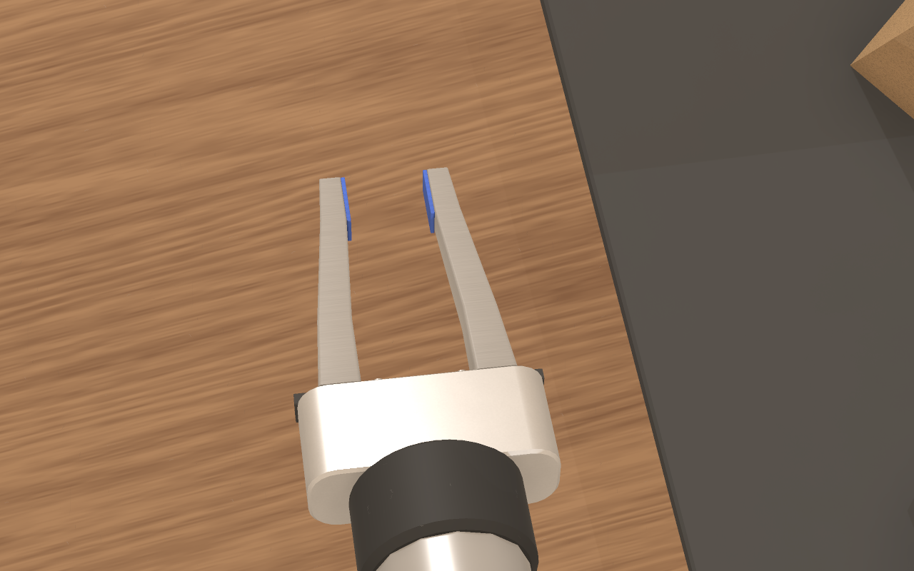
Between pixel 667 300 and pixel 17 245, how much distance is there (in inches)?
33.51

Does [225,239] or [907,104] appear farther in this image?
[225,239]

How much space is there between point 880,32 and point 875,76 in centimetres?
2.5

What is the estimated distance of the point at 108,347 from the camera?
5.803 ft

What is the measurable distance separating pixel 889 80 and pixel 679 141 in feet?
0.38

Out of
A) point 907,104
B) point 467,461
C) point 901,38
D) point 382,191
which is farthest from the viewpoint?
point 382,191

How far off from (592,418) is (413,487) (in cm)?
102.6

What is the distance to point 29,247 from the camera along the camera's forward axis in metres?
1.77

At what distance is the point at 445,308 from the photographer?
5.800 feet

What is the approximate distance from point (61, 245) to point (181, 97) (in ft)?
0.55

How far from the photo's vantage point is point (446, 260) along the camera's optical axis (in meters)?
0.87

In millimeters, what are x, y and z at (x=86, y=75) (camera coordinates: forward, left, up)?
(1771, 328, 186)

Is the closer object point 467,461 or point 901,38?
point 467,461

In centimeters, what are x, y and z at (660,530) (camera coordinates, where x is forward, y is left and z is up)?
(176.5, -18.0, -21.6)

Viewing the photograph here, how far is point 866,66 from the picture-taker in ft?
3.48

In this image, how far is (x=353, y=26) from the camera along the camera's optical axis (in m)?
1.77

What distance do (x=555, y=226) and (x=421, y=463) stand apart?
3.359 ft

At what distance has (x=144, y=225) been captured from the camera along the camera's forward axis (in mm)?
1770

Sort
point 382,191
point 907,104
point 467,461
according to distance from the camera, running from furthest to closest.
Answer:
1. point 382,191
2. point 907,104
3. point 467,461

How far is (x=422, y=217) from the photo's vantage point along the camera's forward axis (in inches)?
69.63

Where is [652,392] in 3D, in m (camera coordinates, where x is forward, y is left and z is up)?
(1.084, -0.106, -0.058)

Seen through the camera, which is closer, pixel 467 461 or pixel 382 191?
pixel 467 461

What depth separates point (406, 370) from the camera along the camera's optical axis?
1.77m
